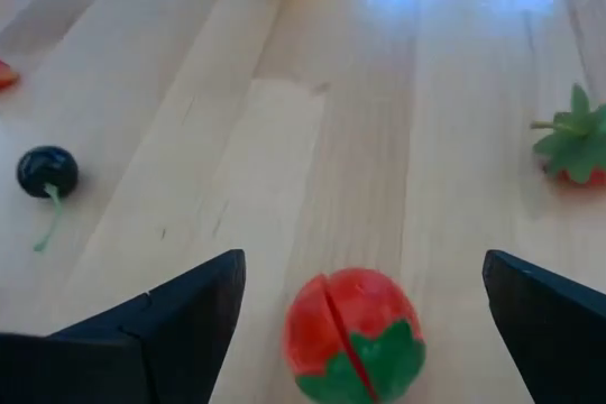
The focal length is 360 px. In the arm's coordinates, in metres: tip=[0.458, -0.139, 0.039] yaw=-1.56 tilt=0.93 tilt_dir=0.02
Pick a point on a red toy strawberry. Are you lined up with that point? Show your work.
Red toy strawberry: at (352, 345)
Spot straight below the gripper: (355, 278)
Error right in the picture ≈ -0.001 m
Error up in the picture ≈ -0.021 m
Picture right, in the arm's axes = (cos(yaw), sin(yaw)) = (cos(-1.56), sin(-1.56)) = (0.011, -1.000)
Picture up, in the arm's axes = (-sin(yaw), cos(yaw)) = (1.000, 0.011)
Move = error right × picture right + error up × picture up = -0.001 × (0.011, -1.000) + (-0.021) × (1.000, 0.011) = (-0.021, 0.001) m
Target = tip + move = (0.458, -0.139) + (-0.021, 0.001) = (0.437, -0.138) m
Length of the move = √((-0.021)² + 0.001²) = 0.021 m
Lined up (within 0.02 m)? 0.021 ≥ 0.02, so no
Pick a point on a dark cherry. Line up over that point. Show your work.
Dark cherry: at (47, 170)
Spot straight below the gripper: (355, 278)
Error right in the picture ≈ -0.139 m
Error up in the picture ≈ 0.061 m
Picture right, in the arm's axes = (cos(yaw), sin(yaw)) = (cos(-1.56), sin(-1.56)) = (0.011, -1.000)
Picture up, in the arm's axes = (-sin(yaw), cos(yaw)) = (1.000, 0.011)
Move = error right × picture right + error up × picture up = -0.139 × (0.011, -1.000) + 0.061 × (1.000, 0.011) = (0.059, 0.140) m
Target = tip + move = (0.458, -0.139) + (0.059, 0.140) = (0.517, 0.001) m
Length of the move = √(0.059² + 0.140²) = 0.152 m
Lined up to begin with (within 0.02 m)? 0.152 ≥ 0.02, so no
